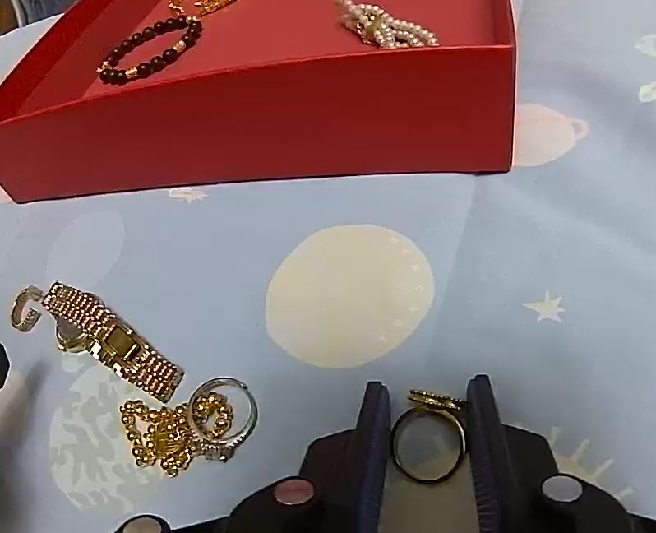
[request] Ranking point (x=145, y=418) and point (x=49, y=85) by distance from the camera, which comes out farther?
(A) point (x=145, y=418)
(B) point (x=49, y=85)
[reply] B
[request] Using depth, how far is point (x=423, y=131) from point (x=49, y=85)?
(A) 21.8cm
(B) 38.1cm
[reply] A
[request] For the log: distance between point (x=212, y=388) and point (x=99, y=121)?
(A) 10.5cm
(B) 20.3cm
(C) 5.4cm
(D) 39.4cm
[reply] A
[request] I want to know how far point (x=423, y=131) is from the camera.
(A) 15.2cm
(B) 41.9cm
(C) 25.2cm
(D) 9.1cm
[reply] A
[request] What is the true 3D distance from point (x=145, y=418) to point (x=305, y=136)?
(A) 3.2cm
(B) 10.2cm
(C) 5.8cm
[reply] B
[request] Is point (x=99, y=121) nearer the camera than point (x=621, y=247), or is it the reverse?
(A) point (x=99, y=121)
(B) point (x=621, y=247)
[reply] B
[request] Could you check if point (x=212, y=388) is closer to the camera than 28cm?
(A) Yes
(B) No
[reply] A
